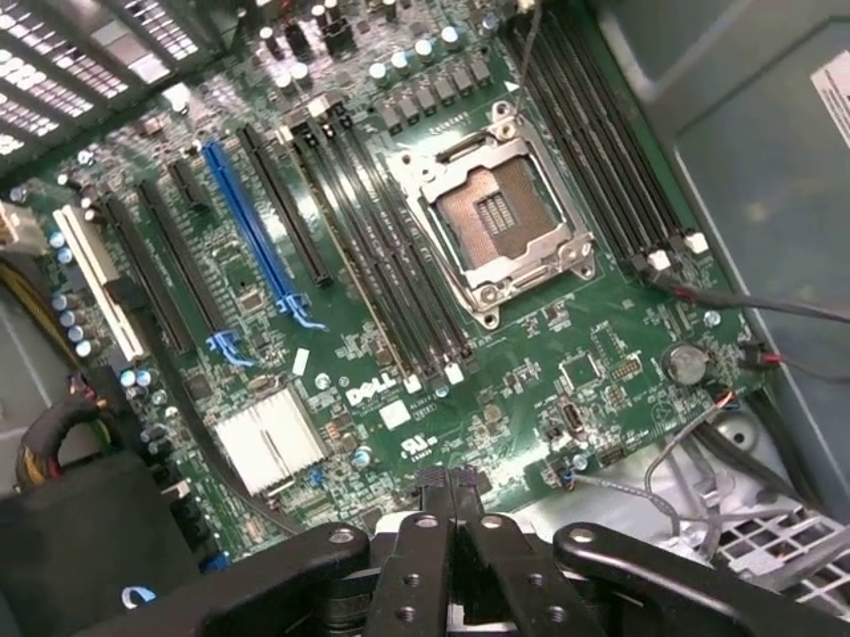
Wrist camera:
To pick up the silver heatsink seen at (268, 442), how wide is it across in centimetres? 4.5
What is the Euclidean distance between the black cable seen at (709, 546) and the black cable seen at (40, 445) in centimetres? 32.0
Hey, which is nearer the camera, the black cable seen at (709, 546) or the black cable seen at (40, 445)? black cable seen at (40, 445)
